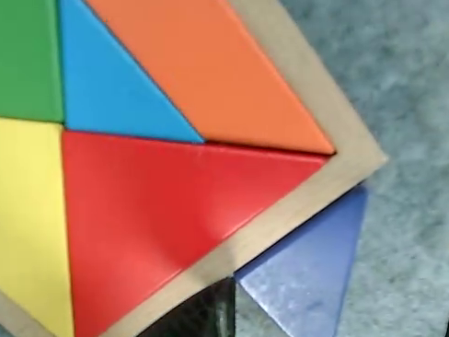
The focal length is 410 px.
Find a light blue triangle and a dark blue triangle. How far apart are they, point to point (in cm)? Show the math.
Light blue triangle: at (109, 89), depth: about 10.0 cm
Dark blue triangle: at (313, 268), depth: about 12.1 cm
Difference in the image plane: about 6.9 cm
Depth difference = 12.1 - 10.0 = 2.1 cm
Total distance = sqrt(difference in the image plane^2 + depth difference^2) = sqrt(6.9^2 + 2.1^2) = 7.2 cm
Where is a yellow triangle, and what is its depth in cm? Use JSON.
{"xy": [5, 223], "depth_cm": 11.2}
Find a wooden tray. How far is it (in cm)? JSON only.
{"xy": [345, 182], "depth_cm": 11.1}
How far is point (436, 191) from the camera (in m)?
0.123
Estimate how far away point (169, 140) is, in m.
0.105
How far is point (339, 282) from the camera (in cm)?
12.3
